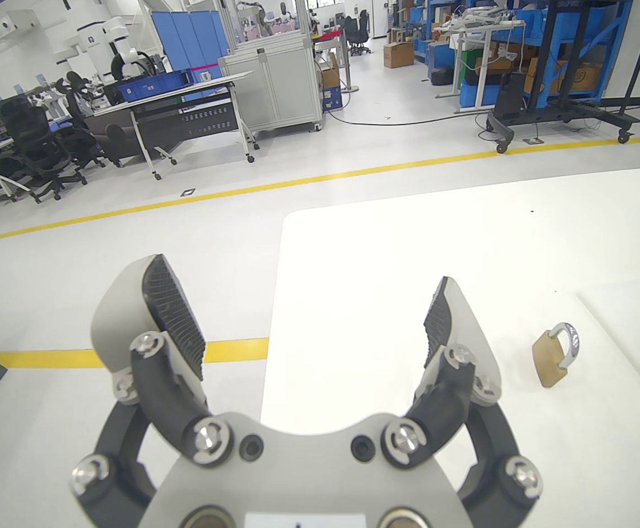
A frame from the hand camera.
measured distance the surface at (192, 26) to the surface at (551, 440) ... 5.4 m.
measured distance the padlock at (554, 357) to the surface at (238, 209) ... 2.1 m.
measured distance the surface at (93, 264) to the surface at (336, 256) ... 2.3 m.
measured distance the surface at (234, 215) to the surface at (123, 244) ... 0.9 m.
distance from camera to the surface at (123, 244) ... 2.0 m.
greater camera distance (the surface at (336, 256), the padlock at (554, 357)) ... The surface at (336, 256).
